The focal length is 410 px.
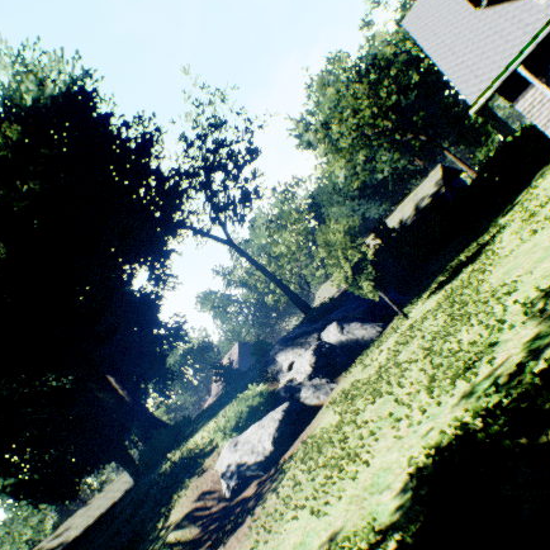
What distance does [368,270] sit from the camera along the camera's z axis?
15.8 meters

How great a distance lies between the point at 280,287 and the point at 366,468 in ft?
77.3

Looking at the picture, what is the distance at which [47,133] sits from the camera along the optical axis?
2541cm

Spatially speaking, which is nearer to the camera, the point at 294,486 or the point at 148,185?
the point at 294,486

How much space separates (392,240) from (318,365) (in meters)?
18.4

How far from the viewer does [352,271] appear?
16.2 metres

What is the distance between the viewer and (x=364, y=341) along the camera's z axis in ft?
60.4

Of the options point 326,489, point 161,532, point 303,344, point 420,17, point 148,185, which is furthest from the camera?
point 148,185

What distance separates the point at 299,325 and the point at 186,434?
9124 millimetres

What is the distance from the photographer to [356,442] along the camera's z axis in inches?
306

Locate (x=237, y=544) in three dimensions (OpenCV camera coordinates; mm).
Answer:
(-767, 5651, 7821)

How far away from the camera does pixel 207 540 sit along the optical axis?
9.68m

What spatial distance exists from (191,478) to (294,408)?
4601 millimetres

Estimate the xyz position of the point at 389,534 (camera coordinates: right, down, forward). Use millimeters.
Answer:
(1223, 2762, 4125)

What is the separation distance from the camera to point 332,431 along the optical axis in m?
9.69

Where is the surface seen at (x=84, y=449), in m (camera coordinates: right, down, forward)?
(-18.97, 17.35, 36.98)

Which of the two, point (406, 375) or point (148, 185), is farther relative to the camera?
point (148, 185)

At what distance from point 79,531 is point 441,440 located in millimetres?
47918

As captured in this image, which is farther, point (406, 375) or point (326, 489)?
point (406, 375)

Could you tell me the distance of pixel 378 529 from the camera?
14.2 ft

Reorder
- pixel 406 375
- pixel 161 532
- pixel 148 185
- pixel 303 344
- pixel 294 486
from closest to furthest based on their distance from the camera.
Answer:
pixel 294 486 < pixel 406 375 < pixel 161 532 < pixel 303 344 < pixel 148 185

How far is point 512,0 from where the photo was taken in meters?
11.5

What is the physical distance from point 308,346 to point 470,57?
38.7 ft
